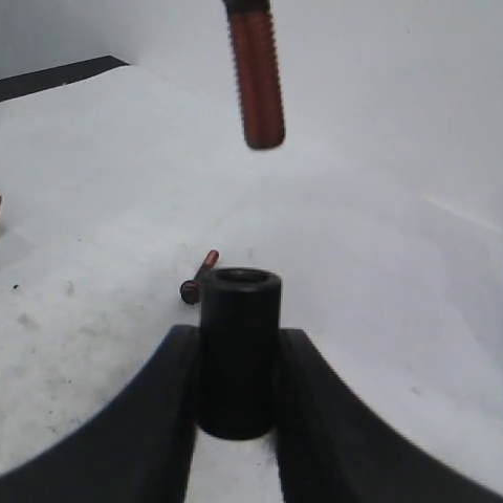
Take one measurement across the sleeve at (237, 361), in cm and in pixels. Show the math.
True span ≈ 3.8 cm
Edges: (235, 440), (241, 267)
Span in pixels = √((241 − 235)² + (440 − 267)²) = 173 px
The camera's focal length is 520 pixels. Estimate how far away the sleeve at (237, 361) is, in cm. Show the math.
Distance from the camera = focal length × true span ÷ span in pixels = 520 × 3.8 ÷ 173 = 11.4 cm
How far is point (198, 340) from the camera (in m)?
0.11
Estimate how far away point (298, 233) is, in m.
0.53
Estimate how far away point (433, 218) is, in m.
0.64
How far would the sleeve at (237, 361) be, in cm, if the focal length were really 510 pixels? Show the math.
Distance from the camera = focal length × true span ÷ span in pixels = 510 × 3.8 ÷ 173 = 11.2 cm
